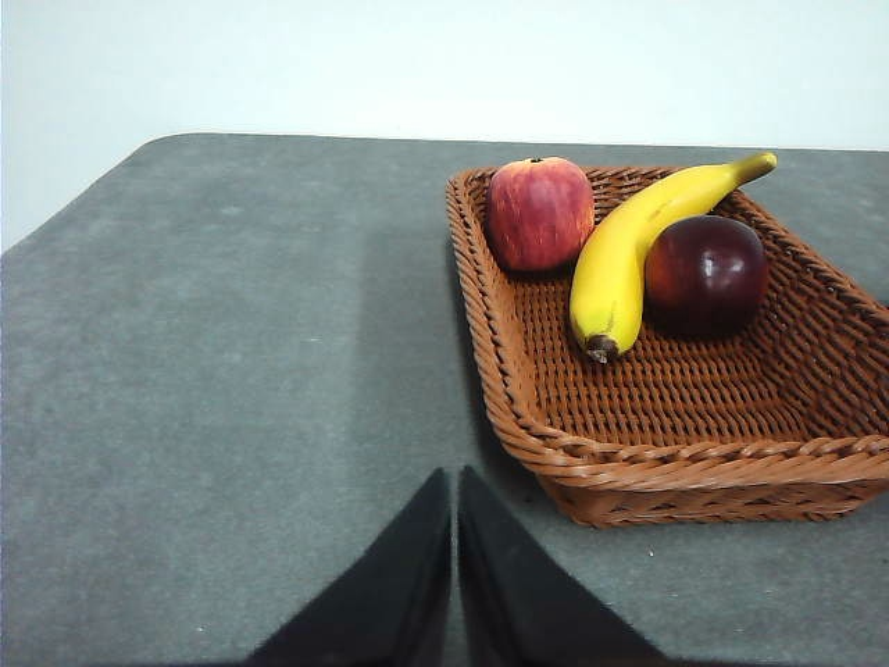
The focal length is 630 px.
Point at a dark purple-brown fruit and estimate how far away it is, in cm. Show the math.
Pixel: (704, 263)
Edges: (706, 216), (706, 336)
Apparent size = 336 - 216 = 120 px
Real size: about 6.6 cm
Distance from the camera = focal length * real size / apparent size = 630 * 6.6 / 120 = 34.6 cm
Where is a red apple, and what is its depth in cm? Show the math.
Pixel: (538, 225)
Edges: (540, 159), (540, 270)
Apparent size = 270 - 159 = 111 px
Real size: about 6.9 cm
Distance from the camera = focal length * real size / apparent size = 630 * 6.9 / 111 = 39.2 cm
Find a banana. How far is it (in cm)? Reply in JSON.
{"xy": [609, 270], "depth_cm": 34.8}
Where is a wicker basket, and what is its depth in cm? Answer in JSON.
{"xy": [764, 423], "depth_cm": 30.6}
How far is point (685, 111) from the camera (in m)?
0.715
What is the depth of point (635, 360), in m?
0.344
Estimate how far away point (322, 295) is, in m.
0.415
